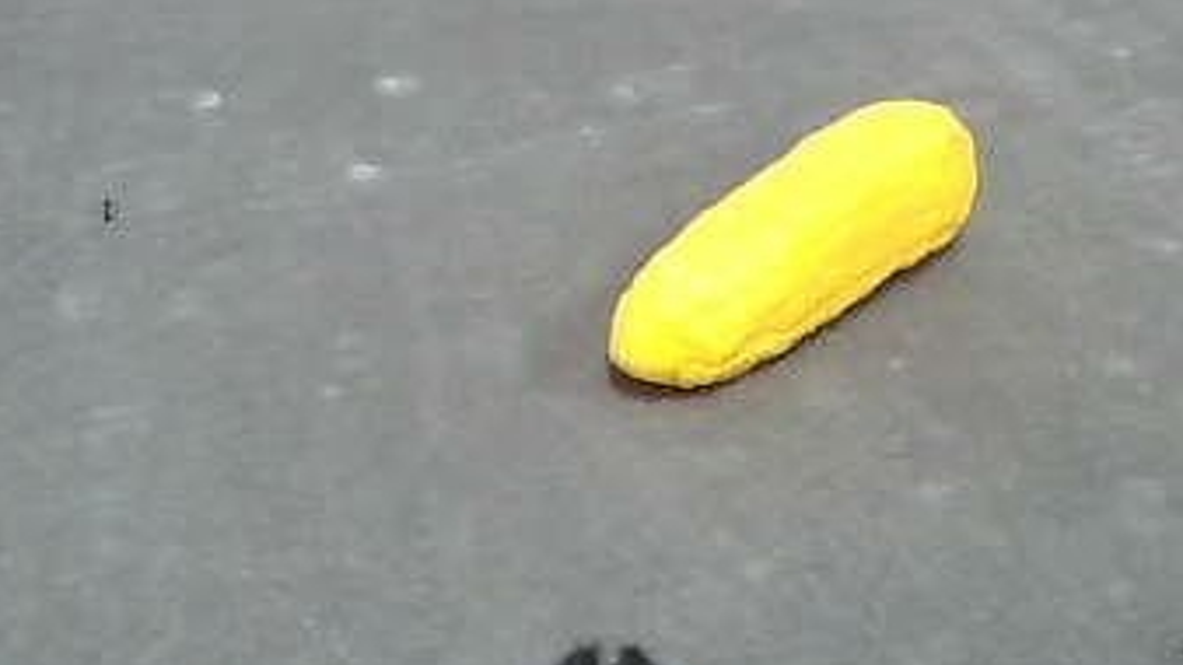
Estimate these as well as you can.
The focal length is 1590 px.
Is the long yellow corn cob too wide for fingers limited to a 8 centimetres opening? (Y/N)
N.
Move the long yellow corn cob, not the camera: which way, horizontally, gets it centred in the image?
Left.
